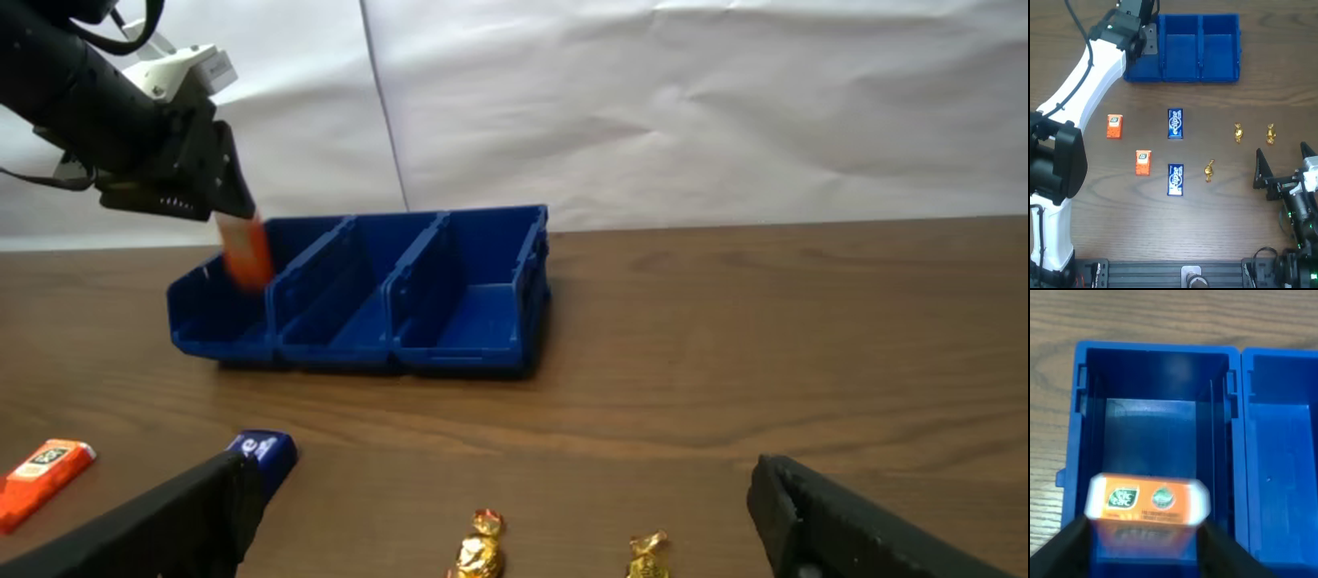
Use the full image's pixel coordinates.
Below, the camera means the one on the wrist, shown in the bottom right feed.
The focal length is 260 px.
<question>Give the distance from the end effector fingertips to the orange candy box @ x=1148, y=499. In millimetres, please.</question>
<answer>It's 17 mm.</answer>
